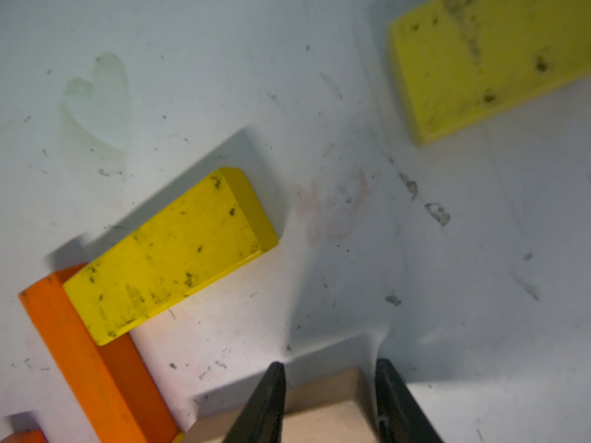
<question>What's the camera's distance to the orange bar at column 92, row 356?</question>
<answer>roughly 10.9 centimeters</answer>
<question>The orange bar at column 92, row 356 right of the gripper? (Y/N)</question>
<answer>N</answer>
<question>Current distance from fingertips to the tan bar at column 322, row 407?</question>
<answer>roughly 1.1 centimeters</answer>
